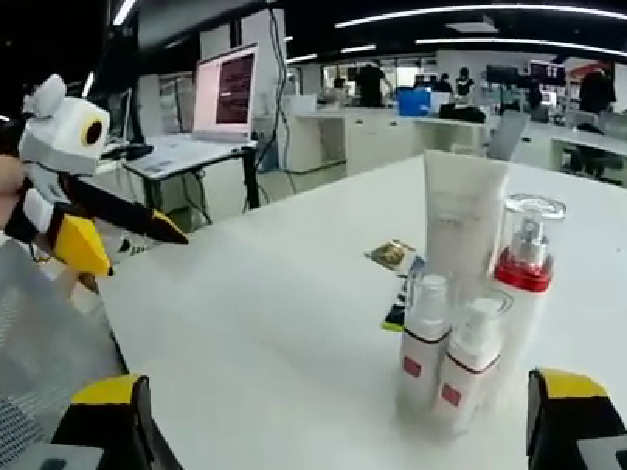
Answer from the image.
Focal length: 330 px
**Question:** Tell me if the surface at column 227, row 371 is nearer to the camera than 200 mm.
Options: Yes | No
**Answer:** No

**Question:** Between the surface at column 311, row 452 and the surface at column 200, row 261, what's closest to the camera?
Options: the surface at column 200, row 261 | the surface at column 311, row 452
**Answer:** the surface at column 311, row 452

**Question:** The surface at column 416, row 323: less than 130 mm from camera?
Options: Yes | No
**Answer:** No

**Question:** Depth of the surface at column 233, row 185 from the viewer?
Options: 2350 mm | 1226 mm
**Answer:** 2350 mm

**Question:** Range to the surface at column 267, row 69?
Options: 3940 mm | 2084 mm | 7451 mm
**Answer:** 3940 mm

